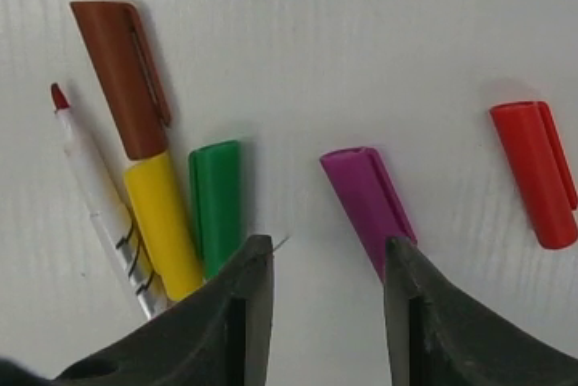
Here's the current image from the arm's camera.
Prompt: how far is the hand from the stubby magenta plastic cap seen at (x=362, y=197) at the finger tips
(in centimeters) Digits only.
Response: 2

